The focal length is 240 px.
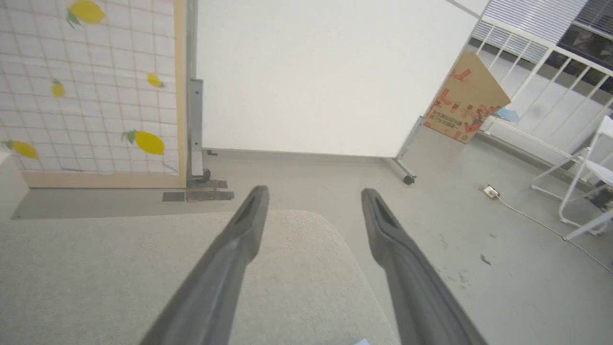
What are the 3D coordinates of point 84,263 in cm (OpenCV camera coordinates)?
(-28.3, 11.7, 28.8)

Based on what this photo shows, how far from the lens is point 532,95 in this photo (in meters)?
1.774

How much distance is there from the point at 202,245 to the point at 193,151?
0.660m

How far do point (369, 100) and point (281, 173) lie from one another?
1.692ft

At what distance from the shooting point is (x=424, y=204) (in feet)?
3.689

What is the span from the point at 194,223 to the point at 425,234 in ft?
2.857

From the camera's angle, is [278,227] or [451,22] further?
[451,22]

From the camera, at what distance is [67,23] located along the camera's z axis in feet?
1.544

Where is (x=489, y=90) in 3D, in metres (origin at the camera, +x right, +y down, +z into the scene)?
(1.236, -0.556, 1.559)

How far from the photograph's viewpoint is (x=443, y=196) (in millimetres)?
1220

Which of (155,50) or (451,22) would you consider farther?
(451,22)

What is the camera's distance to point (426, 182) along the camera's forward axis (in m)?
1.303

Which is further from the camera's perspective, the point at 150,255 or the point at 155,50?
the point at 155,50

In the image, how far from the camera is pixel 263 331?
0.292 metres

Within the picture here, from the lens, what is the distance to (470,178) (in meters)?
1.485

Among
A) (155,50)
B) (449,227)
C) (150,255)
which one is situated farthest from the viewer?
(449,227)

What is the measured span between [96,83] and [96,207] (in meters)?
0.379

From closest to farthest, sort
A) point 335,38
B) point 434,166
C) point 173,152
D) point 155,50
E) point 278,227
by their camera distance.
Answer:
point 278,227 → point 155,50 → point 173,152 → point 335,38 → point 434,166

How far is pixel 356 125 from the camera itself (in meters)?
1.128

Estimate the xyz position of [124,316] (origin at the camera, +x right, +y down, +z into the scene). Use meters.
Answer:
(-0.207, 0.164, 0.259)

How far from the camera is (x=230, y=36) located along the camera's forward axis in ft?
2.396

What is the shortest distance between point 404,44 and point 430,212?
73.9 centimetres

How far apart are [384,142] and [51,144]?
1.302 metres
